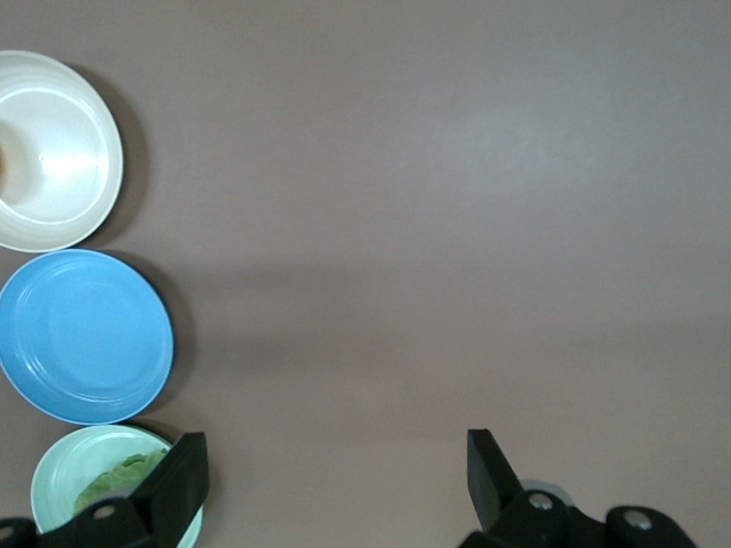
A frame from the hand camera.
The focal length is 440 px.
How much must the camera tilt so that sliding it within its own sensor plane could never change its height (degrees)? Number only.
8
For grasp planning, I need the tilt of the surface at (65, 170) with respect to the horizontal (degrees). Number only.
1
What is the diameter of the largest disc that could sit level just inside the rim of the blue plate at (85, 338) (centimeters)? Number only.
18.5
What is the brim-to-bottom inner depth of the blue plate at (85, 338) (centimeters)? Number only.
1.9
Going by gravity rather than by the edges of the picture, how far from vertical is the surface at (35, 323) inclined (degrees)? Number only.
67
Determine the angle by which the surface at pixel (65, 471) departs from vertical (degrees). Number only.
75
